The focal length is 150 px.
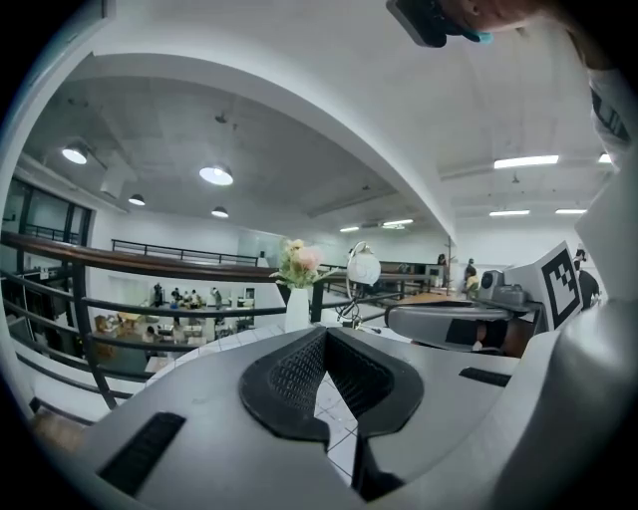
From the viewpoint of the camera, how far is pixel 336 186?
4146mm

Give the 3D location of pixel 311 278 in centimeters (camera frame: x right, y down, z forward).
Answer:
(-3.8, 7.4, 45.1)

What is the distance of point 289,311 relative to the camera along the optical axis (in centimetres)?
44.0

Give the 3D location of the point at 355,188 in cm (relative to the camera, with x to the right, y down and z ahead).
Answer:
(90.6, -189.8, 412.8)

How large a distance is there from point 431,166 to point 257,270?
12.194 feet

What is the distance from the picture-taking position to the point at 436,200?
258.6 cm

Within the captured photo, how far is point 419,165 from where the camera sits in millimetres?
2072

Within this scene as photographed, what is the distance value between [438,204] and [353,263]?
3.316 m

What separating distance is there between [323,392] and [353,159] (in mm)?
3604

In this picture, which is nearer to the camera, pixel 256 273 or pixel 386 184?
pixel 256 273

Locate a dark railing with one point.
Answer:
[121, 266]

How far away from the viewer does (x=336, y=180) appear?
382.6 cm

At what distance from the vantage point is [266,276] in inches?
28.49

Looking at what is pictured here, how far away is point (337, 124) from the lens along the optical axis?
0.967 metres

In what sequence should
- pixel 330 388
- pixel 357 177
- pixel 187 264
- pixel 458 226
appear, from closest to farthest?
pixel 330 388, pixel 187 264, pixel 357 177, pixel 458 226

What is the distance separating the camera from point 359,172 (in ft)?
10.978

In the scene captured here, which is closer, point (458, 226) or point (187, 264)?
point (187, 264)

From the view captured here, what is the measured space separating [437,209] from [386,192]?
1829mm
